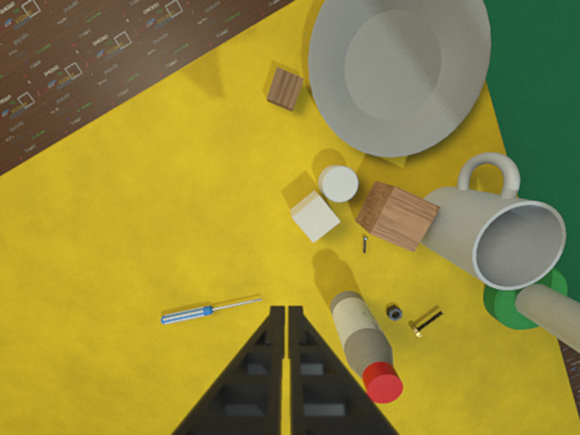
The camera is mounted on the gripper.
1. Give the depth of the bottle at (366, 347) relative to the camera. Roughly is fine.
0.22 meters
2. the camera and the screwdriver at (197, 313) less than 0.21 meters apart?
no
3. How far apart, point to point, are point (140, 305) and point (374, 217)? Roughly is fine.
0.29 meters
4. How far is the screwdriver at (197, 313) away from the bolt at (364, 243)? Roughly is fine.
0.21 meters
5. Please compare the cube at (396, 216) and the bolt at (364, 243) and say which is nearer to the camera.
the cube
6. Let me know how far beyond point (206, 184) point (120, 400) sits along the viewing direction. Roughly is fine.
0.07 meters
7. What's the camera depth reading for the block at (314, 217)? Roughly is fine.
0.24 meters
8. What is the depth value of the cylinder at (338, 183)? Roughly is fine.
0.24 meters
